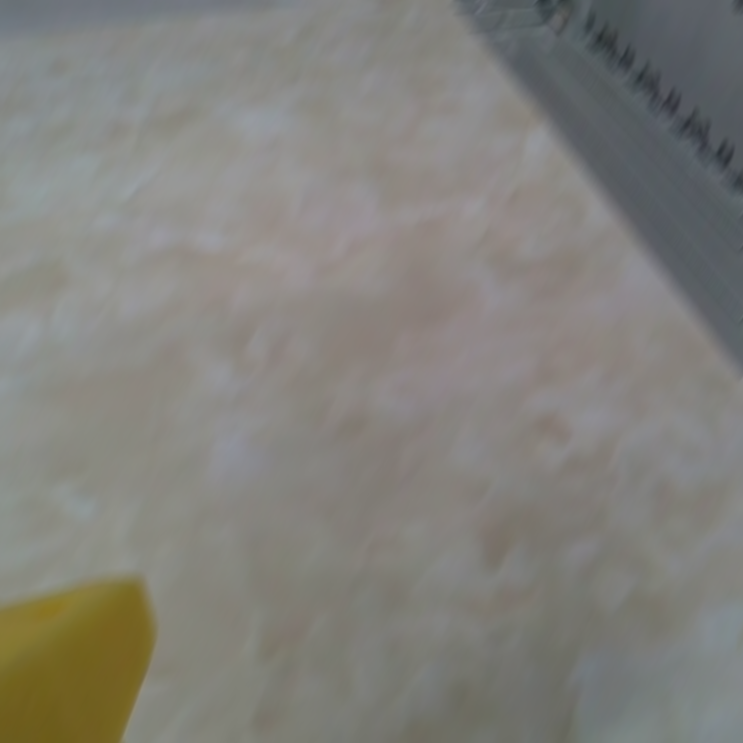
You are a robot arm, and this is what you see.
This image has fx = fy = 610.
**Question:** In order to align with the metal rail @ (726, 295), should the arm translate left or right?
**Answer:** right

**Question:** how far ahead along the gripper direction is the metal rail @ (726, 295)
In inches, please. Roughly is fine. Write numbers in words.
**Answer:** eight inches

